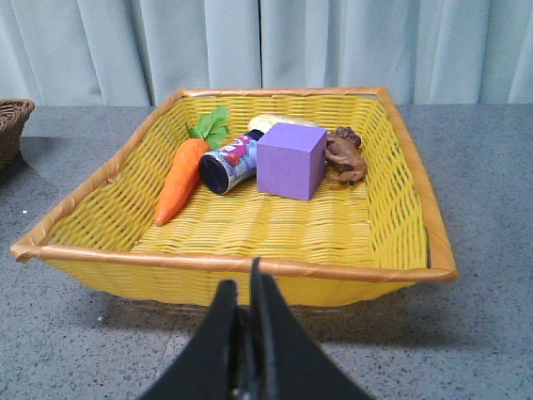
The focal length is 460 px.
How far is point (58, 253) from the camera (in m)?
0.308
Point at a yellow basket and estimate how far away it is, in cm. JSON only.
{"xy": [92, 199], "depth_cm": 41.2}
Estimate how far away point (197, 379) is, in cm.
7.2
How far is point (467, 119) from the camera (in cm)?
67.8
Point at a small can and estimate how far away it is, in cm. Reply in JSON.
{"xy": [230, 160], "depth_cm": 49.4}
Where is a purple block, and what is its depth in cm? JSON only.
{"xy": [290, 160], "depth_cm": 47.3}
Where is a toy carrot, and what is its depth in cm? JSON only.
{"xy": [182, 173], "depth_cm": 49.7}
